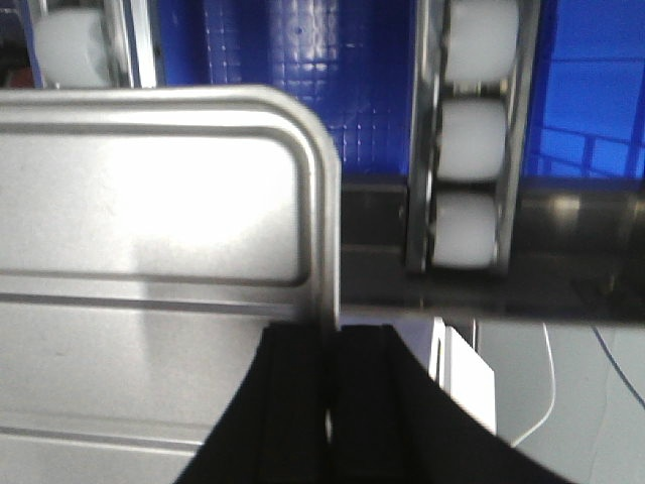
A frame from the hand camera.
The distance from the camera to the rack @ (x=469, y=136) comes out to 19.9 cm.
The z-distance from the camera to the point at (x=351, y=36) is 70.1 cm.
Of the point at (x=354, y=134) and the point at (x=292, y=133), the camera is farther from the point at (x=354, y=134).
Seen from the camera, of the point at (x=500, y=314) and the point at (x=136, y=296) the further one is the point at (x=500, y=314).
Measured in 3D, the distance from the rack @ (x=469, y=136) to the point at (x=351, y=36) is 55.4 cm.
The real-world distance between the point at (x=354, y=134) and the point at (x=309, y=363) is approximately 67.0 cm.
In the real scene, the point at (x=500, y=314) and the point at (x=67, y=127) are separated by 14.8 cm, point to point.
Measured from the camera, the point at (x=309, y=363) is 9.9 cm away.
